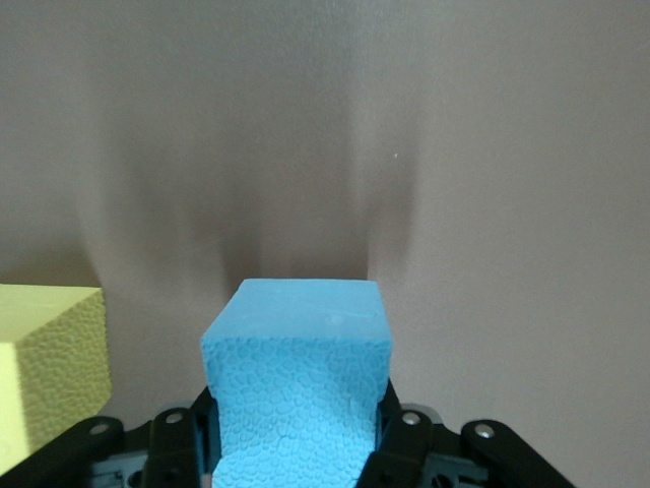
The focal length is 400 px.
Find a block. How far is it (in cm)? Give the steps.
Location: (297, 350)
Edge pixels: (207, 383), (386, 383)
Apparent size = 386 - 207 = 179 px
Physical size: about 5.5 cm
Depth = focal length * physical size / apparent size = 400 * 5.5 / 179 = 12.3 cm
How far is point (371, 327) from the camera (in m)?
0.127
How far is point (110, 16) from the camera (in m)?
0.164
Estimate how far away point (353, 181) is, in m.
0.183
